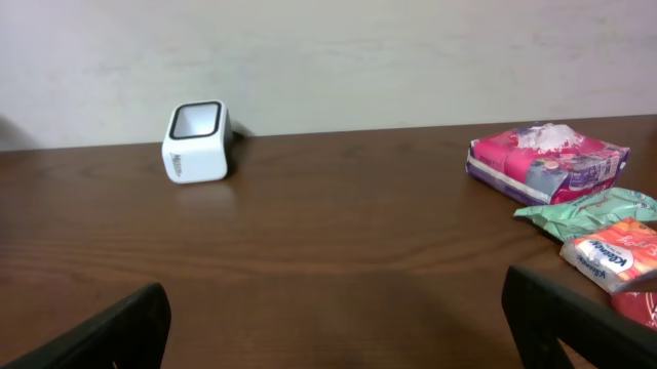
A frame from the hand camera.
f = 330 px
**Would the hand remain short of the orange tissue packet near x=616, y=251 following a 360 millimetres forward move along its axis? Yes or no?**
No.

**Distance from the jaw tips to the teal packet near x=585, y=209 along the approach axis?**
213 millimetres.

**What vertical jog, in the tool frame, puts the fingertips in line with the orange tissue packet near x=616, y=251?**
97 millimetres down.

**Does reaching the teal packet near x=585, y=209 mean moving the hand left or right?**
Right.

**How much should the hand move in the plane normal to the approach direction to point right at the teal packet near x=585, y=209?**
254 millimetres right and 87 millimetres down.

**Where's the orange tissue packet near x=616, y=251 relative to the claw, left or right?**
Right.

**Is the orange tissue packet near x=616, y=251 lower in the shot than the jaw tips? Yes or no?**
No.

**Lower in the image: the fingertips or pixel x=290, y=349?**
Pixel x=290, y=349.

